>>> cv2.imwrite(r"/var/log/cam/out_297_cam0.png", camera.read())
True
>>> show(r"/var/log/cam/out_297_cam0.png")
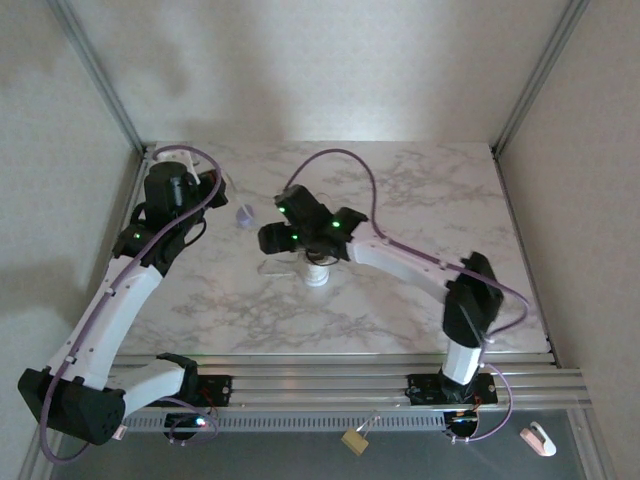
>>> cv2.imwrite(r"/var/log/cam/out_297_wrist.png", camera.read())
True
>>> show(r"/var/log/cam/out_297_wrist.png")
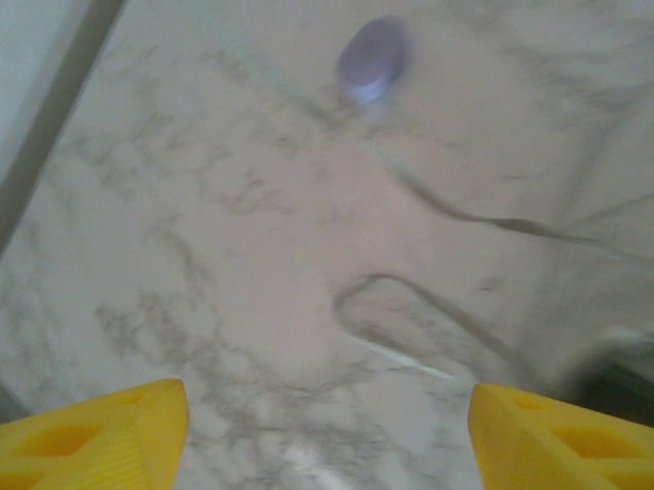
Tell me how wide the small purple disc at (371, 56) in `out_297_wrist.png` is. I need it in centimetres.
The small purple disc at (371, 56) in `out_297_wrist.png`: about 4.3 cm.
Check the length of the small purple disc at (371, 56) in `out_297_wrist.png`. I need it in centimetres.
I'd guess 6.2 cm.
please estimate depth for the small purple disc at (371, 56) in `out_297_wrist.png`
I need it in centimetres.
Roughly 28.5 cm from the viewpoint.
